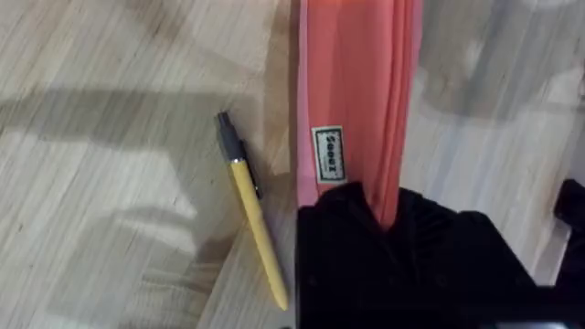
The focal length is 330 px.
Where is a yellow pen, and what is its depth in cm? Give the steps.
Pixel: (250, 209)
Edge pixels: (222, 113), (286, 307)
Span in pixels = sqrt((286 - 222)**2 + (307 - 113)**2) = 204 px
True span ~ 14.6 cm
Distance = focal length * true span / span in pixels = 330 * 14.6 / 204 = 23.6 cm
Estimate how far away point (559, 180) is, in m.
0.365
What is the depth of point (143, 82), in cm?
20.7
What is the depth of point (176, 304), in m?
0.219
